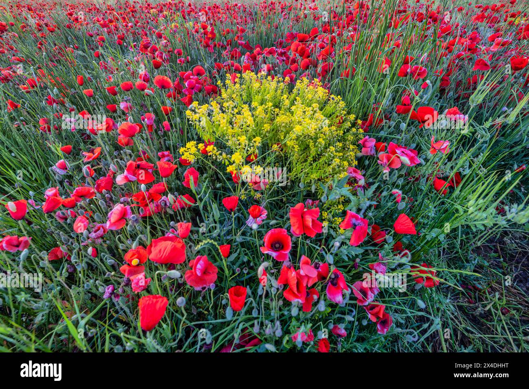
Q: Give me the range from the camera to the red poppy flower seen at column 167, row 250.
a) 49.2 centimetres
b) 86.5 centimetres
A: a) 49.2 centimetres
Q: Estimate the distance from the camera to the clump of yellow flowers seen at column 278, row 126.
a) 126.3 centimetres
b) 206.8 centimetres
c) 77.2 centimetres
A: c) 77.2 centimetres
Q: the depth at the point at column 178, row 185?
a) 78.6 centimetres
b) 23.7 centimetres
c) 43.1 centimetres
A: a) 78.6 centimetres
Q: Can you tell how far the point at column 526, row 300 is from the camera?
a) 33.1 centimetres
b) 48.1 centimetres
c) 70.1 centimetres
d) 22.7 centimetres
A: c) 70.1 centimetres
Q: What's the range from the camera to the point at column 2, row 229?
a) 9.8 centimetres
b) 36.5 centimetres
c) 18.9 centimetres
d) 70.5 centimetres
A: d) 70.5 centimetres
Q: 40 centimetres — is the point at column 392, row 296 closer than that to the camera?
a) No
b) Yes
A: a) No
